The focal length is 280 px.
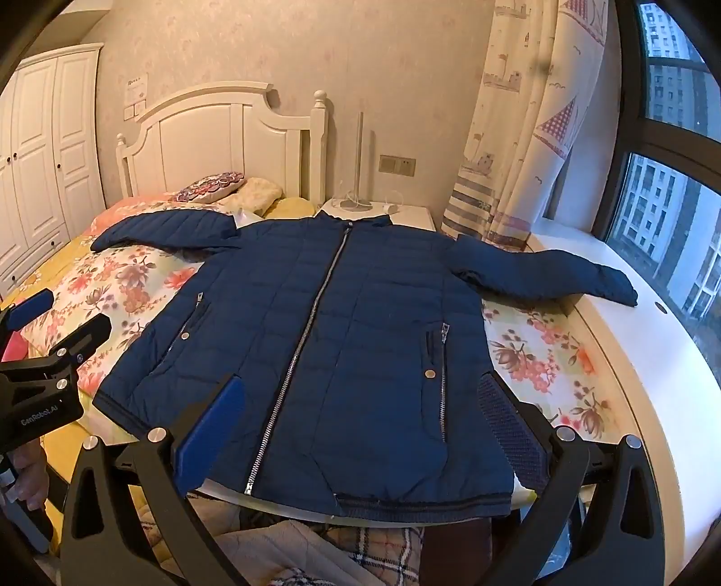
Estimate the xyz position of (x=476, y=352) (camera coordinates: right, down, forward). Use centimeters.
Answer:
(15.9, 7.4, 36.3)

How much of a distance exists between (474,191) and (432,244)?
544mm

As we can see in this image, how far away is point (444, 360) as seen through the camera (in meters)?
0.352

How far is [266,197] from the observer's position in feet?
3.924

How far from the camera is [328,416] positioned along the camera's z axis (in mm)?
275

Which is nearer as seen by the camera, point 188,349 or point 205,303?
point 188,349

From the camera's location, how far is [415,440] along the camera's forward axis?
25.7 centimetres

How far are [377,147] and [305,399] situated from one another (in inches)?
49.54

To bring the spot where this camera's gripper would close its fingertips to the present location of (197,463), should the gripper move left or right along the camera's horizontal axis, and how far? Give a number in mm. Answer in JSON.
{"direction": "left", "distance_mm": 52}

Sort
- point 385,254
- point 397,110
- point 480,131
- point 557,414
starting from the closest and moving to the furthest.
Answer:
point 557,414, point 385,254, point 480,131, point 397,110

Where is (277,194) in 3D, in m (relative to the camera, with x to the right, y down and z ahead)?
(-0.421, -0.521, 1.281)

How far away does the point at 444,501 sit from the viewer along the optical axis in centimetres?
20.1

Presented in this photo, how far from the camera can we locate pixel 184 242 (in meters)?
0.526

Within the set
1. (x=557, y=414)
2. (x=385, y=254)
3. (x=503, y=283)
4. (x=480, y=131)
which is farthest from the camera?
(x=480, y=131)

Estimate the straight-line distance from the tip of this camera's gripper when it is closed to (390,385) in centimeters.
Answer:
19.7

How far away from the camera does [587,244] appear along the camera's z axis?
68.0 cm

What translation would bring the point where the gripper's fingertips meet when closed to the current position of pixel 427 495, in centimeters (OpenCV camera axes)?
(6.0, 14.5, 7.8)

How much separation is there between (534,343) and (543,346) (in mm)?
19

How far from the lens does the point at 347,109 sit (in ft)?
3.648

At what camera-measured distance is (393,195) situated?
1.347 m

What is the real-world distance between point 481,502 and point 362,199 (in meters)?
1.348

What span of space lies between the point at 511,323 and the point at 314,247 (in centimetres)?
42.1

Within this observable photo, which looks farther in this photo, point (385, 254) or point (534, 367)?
point (385, 254)

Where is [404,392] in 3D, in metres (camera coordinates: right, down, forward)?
(0.049, 0.107, 0.306)

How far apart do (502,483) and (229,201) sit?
50.33 inches

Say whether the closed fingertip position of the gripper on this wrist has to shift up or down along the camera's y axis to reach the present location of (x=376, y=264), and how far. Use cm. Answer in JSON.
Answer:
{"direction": "up", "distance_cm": 10.3}

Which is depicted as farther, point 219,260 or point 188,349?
point 219,260
